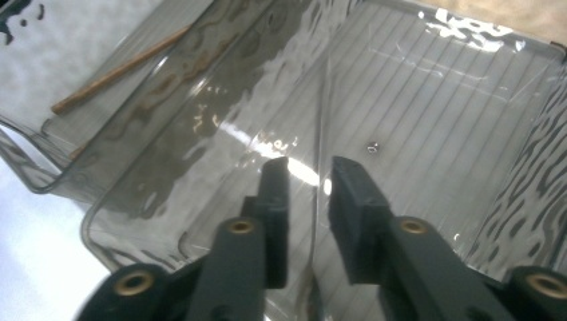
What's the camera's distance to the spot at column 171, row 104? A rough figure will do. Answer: 0.17m
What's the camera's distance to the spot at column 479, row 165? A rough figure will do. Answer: 0.18m
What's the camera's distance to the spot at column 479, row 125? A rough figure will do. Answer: 0.19m
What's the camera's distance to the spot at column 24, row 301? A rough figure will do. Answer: 0.20m
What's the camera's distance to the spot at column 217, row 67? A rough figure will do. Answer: 0.15m
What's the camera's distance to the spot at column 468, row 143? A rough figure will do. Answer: 0.18m
